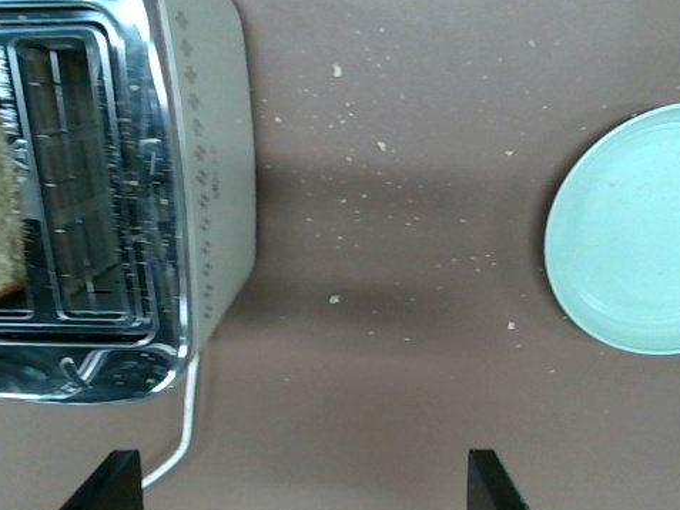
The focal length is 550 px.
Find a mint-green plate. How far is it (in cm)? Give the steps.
Position in the image: (670, 225)
Edges: (668, 107), (668, 352)
Size in pixels = 352 - 107 = 245 px
Real size: about 19.7 cm
Distance = focal length * real size / size in pixels = 550 * 19.7 / 245 = 44.2 cm
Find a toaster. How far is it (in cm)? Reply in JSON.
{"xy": [103, 46], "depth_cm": 24.3}
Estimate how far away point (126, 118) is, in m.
0.25
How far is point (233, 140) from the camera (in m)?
0.36
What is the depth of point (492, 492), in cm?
12.4
